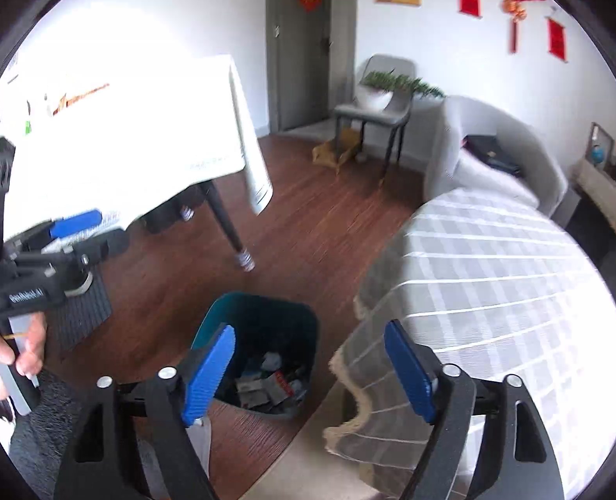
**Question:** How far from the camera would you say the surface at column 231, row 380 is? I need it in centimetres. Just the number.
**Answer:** 54.4

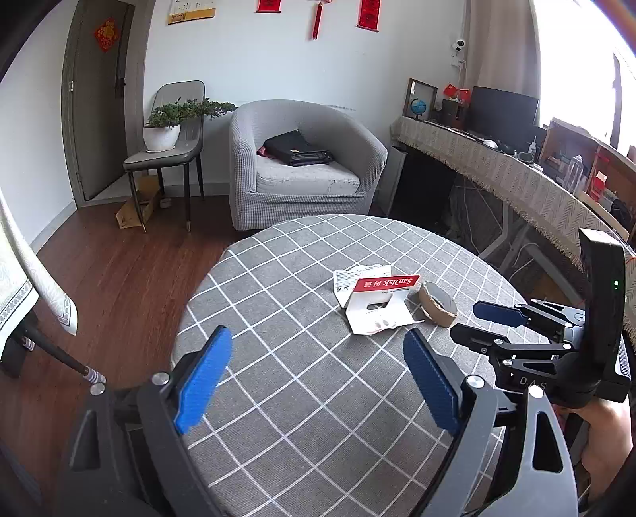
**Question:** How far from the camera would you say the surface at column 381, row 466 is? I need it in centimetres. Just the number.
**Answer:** 13.0

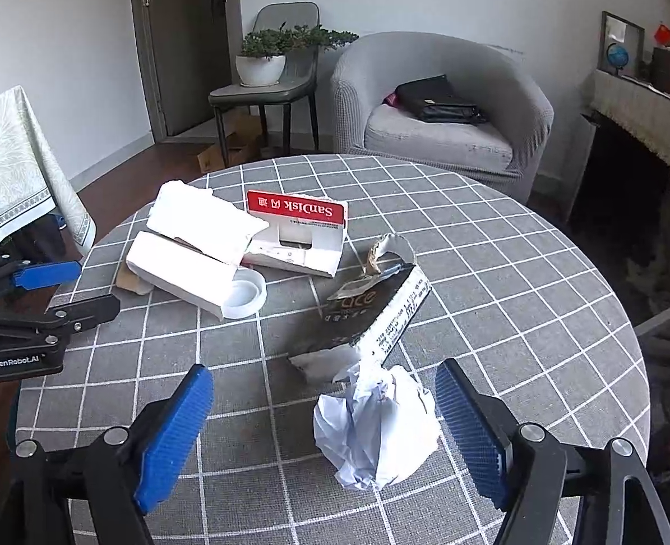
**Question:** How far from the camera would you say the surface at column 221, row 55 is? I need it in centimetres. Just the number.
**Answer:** 234.6

